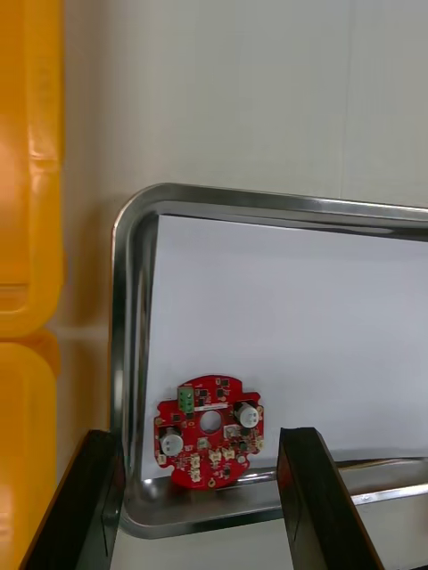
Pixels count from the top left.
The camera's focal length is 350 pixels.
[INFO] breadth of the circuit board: 0.091 m
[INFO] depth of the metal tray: 0.239 m
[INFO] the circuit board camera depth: 0.282 m
